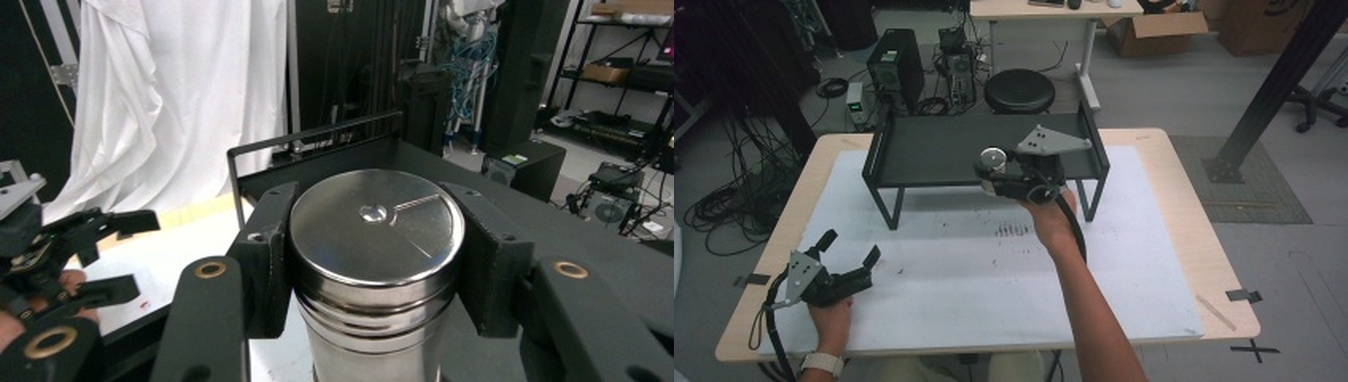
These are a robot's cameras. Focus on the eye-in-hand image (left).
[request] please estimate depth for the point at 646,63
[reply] 7.5 feet.
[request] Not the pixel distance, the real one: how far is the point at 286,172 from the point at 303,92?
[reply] 5.6 feet.
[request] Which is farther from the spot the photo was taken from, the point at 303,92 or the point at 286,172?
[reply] The point at 303,92.
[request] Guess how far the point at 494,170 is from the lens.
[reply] 5.0 feet.
